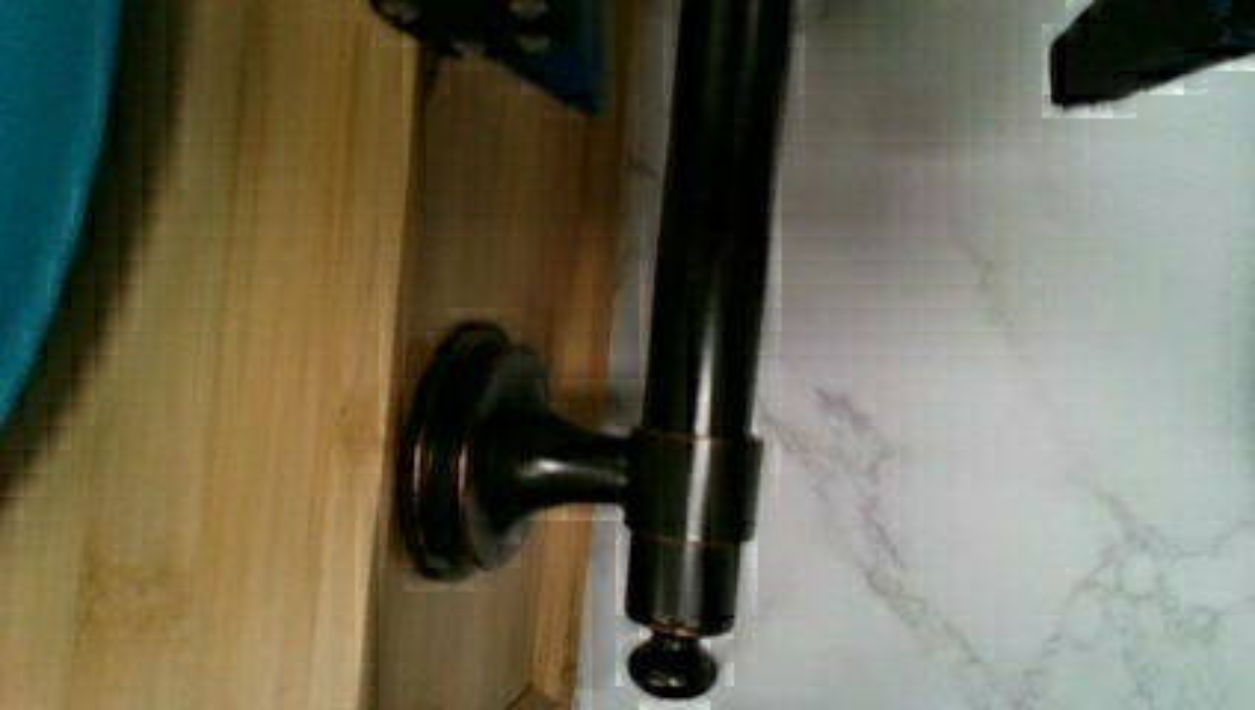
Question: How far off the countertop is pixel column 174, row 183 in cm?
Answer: It's 13.2cm up.

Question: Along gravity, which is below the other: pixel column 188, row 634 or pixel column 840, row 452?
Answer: Pixel column 840, row 452 is lower.

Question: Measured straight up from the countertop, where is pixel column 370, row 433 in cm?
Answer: It's 13.2cm up.

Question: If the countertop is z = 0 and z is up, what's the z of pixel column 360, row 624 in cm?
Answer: It's 13.1cm up.

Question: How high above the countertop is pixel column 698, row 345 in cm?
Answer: It's 9.1cm up.

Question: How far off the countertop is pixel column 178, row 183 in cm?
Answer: It's 13.2cm up.

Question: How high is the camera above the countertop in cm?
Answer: The camera is at 25.4cm.

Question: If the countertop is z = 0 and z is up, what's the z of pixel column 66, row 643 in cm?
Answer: Its height is 13.0cm.

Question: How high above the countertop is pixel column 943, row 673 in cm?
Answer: Its height is 0.0cm.

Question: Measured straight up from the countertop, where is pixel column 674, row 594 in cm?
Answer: Its height is 9.2cm.

